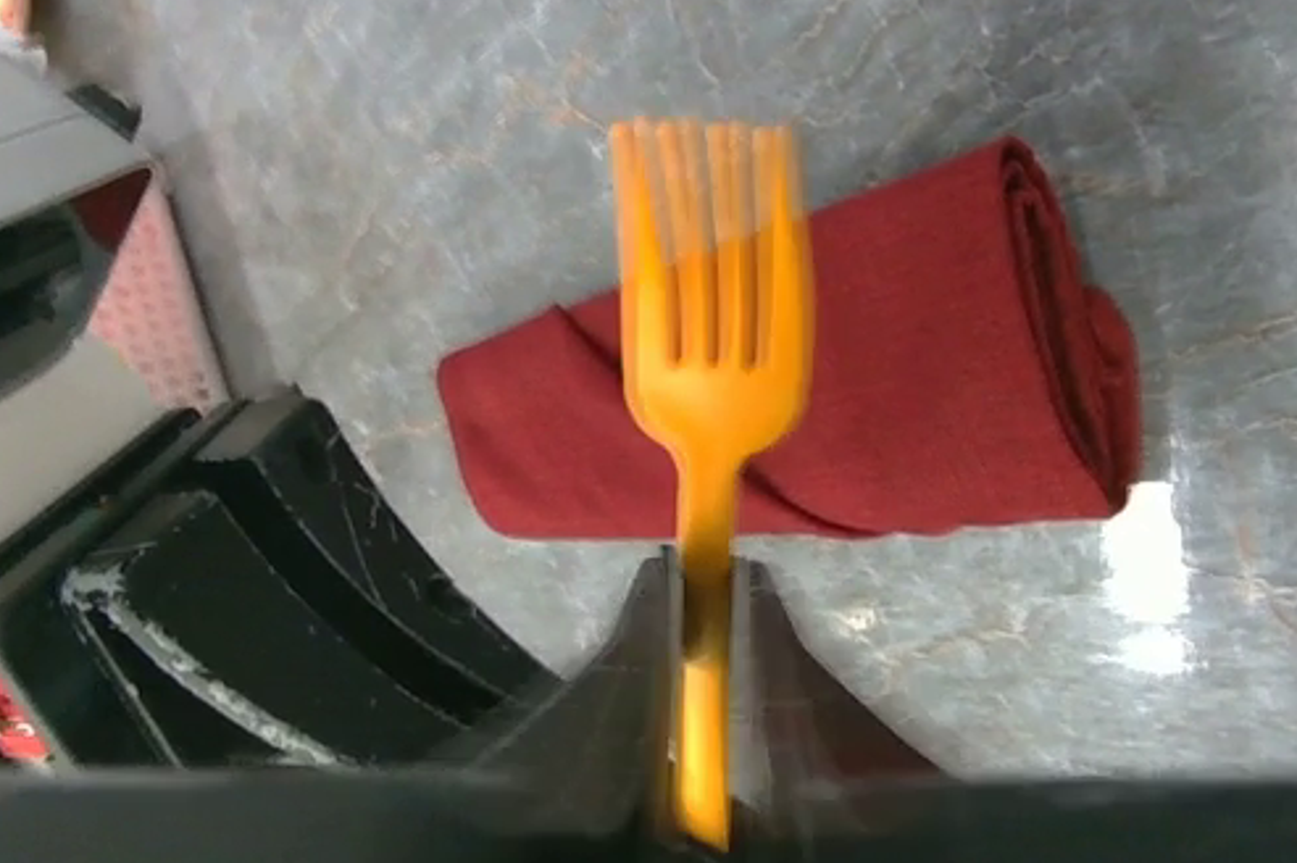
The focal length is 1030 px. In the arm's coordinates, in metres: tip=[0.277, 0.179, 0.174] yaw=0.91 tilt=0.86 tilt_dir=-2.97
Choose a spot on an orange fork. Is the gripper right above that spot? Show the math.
Orange fork: at (714, 240)
Where the gripper would land: (1072, 387)
Gap right in the image ≈ 0.003 m
Gap up in the image ≈ 0.049 m
Image right, in the arm's axes = (cos(yaw), sin(yaw)) = (cos(0.91), sin(0.91)) = (0.614, 0.790)
Image up, in the arm's axes = (-sin(yaw), cos(yaw)) = (-0.790, 0.614)
Move = gap right * image right + gap up * image up = 0.003 * (0.614, 0.790) + 0.049 * (-0.790, 0.614) = (-0.037, 0.032) m
New position = tip + move = (0.277, 0.179) + (-0.037, 0.032) = (0.240, 0.211) m
Length of the move = sqrt((-0.037)^2 + 0.032^2) = 0.049 m
Lined up (within 0.02 m)? 0.049 >= 0.02, so no
